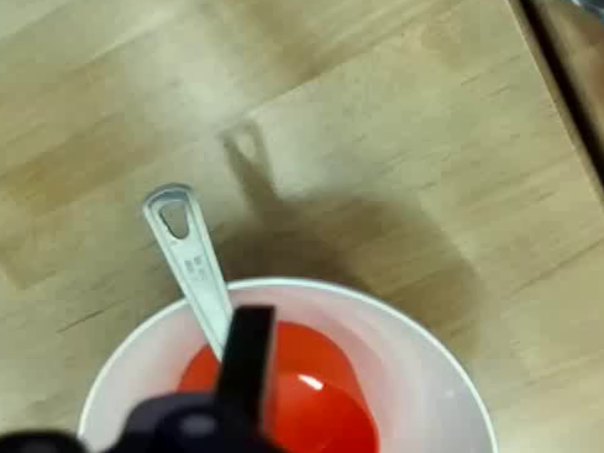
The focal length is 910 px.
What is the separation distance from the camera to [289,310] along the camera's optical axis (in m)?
0.408

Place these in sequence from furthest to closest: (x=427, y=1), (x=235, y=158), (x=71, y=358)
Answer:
(x=71, y=358) → (x=235, y=158) → (x=427, y=1)

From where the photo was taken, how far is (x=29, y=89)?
1.383 feet

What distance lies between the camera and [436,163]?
409 millimetres

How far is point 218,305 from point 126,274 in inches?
3.84

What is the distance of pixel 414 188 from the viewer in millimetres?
413

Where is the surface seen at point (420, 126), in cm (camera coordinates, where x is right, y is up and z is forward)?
(5.4, 4.5, 40.5)

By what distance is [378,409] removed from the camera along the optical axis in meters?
0.425

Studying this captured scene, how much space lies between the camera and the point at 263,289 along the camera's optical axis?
0.383 meters

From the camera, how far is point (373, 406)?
1.399 ft

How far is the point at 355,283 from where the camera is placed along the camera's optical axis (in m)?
0.429

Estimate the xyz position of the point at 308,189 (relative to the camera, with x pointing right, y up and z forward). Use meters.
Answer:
(0.003, 0.017, 0.419)

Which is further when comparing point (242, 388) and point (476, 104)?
point (476, 104)

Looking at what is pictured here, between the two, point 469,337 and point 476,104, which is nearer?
point 476,104

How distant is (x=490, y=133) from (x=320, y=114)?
0.252 feet

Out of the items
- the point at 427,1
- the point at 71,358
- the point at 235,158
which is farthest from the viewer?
the point at 71,358

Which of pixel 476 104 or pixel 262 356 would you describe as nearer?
pixel 262 356

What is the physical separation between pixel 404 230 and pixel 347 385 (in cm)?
7.7

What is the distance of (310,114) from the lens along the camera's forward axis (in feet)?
1.344

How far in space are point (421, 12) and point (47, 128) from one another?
0.178m

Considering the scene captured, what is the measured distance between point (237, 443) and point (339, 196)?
0.308 m

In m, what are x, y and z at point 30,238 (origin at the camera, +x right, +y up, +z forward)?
(-0.128, -0.006, 0.440)

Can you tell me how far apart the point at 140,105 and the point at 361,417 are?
0.175m
